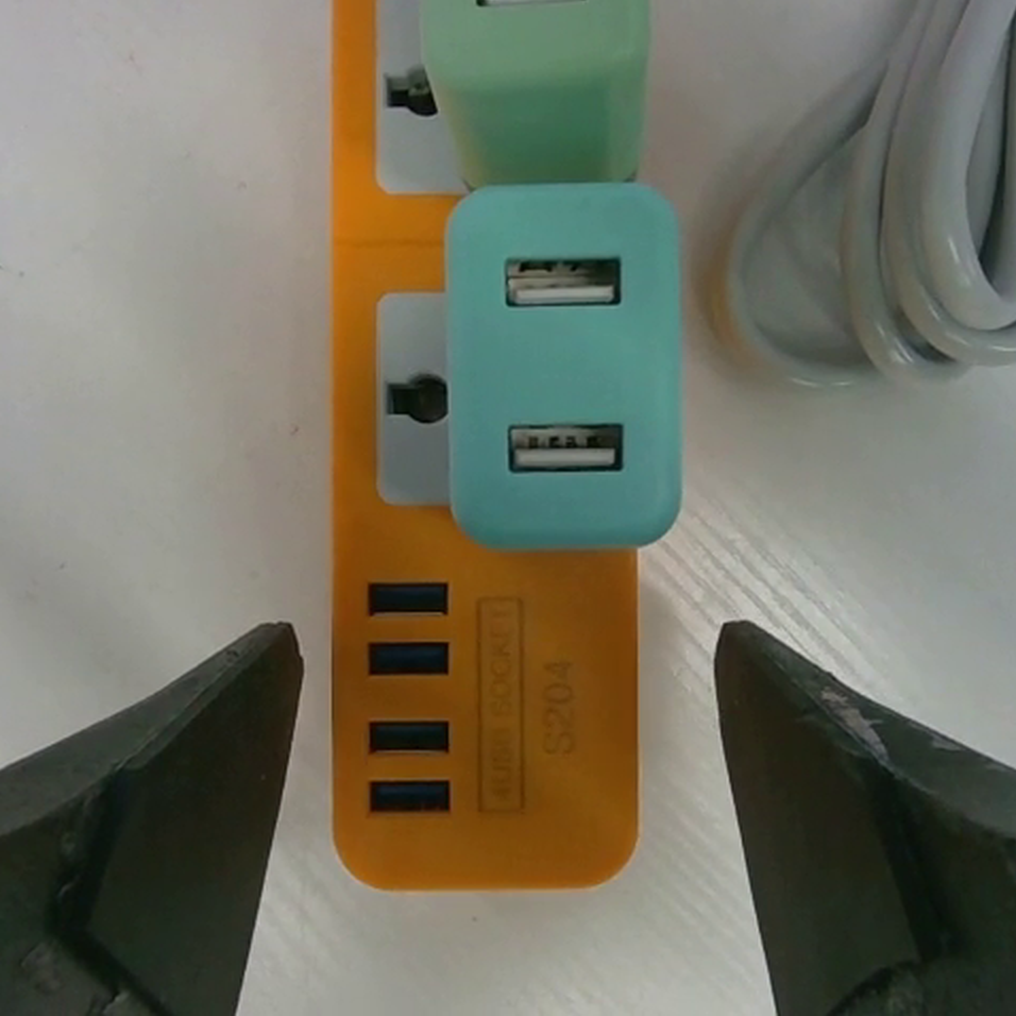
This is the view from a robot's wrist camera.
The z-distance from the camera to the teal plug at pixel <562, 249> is 9.7cm.
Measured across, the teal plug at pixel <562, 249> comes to 2.5cm.
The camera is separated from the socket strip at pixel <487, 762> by 14.3cm.
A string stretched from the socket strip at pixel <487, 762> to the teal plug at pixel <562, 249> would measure 8.1cm.
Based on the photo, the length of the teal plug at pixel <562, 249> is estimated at 3.9cm.
